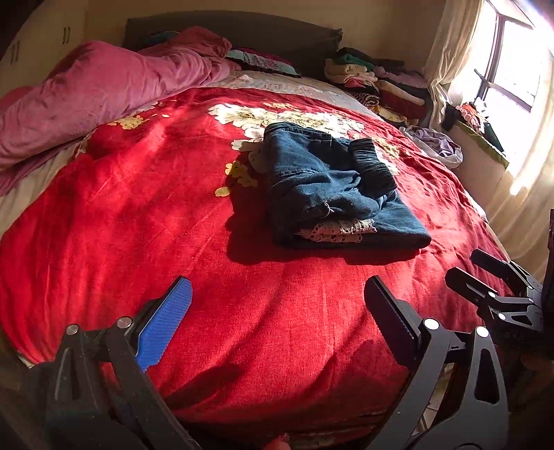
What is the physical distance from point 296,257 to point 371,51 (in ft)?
7.683

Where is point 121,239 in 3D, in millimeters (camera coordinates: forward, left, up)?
(149, 135, -16)

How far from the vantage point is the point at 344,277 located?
0.574 feet

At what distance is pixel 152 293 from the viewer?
129mm

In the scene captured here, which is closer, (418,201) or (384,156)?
(418,201)

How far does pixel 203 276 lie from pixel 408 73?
7.260ft

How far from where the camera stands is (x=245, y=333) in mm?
129

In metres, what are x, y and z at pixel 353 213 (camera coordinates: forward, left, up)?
(0.174, -0.065, 0.007)

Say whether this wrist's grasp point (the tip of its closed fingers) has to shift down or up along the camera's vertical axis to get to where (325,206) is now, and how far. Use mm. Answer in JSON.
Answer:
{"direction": "up", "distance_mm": 46}

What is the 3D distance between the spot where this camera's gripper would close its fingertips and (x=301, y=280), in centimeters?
4.0

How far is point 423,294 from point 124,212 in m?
0.310

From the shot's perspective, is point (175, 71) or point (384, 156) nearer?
point (384, 156)

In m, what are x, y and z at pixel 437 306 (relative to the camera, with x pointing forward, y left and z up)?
(0.163, -0.168, -0.090)

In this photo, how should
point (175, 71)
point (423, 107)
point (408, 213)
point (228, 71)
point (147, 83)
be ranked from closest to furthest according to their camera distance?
point (408, 213) < point (147, 83) < point (175, 71) < point (228, 71) < point (423, 107)

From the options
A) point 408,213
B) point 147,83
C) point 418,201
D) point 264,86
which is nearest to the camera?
point 408,213

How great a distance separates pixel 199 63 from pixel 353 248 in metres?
0.865

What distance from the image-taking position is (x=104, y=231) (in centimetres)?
14.7

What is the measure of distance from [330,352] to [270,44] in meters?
2.108

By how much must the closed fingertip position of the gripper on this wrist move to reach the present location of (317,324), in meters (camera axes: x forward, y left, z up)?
(0.012, -0.030, -0.042)

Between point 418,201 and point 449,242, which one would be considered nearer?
point 449,242

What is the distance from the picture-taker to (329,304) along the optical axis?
155mm

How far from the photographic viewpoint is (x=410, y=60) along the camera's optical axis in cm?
131.9

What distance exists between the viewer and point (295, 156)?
0.213 metres

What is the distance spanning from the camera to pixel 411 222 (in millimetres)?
210

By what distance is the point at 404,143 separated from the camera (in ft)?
1.761

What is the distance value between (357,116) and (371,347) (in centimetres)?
71.0

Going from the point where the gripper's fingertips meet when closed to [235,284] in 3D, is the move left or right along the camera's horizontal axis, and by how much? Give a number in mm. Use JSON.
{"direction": "left", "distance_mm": 30}
